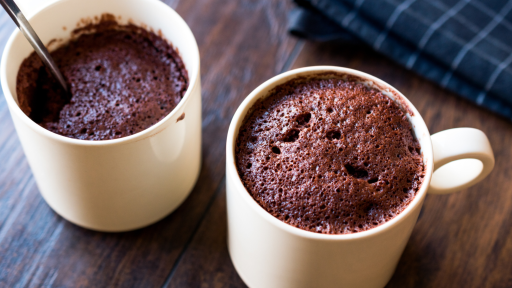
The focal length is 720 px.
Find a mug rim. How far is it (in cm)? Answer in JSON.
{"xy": [312, 72], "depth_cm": 31.3}
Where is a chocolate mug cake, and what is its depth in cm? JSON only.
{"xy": [328, 156], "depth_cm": 28.8}
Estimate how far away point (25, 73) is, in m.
0.329
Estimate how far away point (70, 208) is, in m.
0.327
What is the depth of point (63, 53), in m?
0.350
